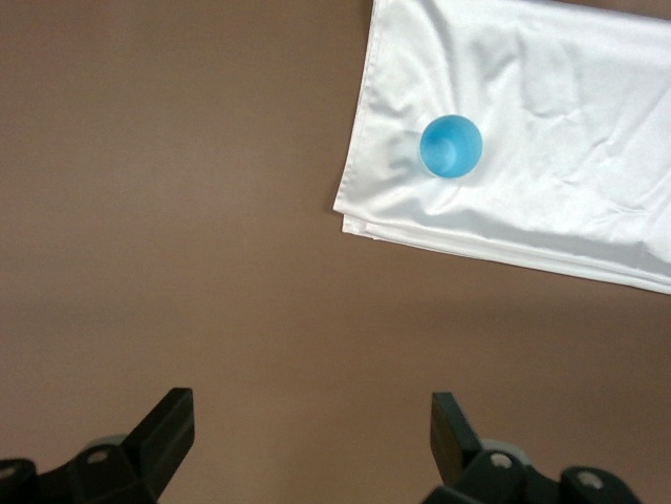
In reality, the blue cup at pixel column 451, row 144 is 7.3cm wide.
